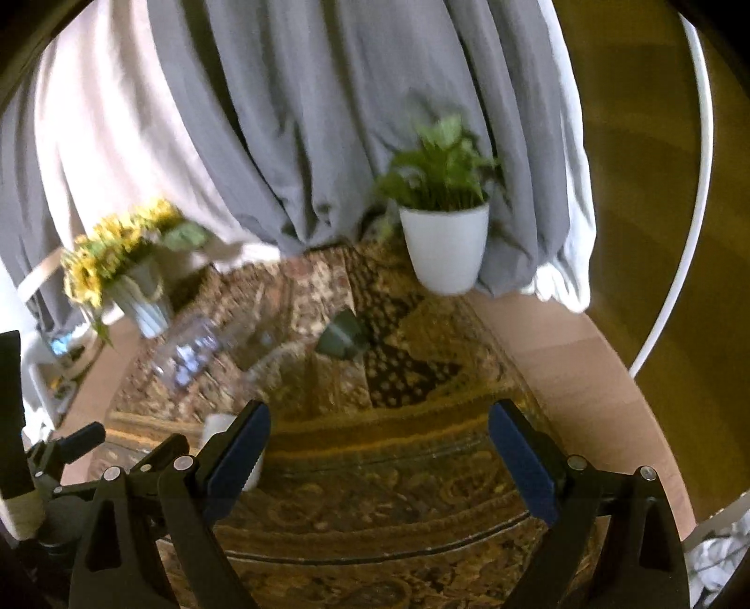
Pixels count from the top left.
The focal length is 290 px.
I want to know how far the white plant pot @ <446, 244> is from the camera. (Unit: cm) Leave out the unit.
39.5
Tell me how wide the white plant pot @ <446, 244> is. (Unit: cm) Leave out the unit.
12.0
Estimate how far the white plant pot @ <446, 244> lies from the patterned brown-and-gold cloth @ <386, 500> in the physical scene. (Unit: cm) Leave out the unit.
33.3
